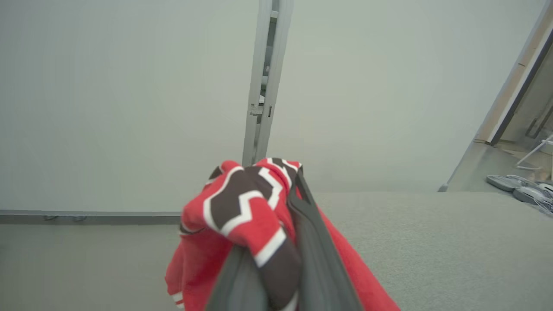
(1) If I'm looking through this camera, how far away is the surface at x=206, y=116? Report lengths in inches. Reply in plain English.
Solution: Seen from the camera, the surface at x=206, y=116 lies at a depth of 25.0 inches.
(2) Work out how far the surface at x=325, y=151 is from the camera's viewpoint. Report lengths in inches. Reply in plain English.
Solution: The camera depth at the surface at x=325, y=151 is 30.9 inches.
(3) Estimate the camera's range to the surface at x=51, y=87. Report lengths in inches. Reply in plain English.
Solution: The surface at x=51, y=87 sits 20.1 inches from the camera.
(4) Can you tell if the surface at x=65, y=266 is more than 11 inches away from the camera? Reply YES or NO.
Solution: YES
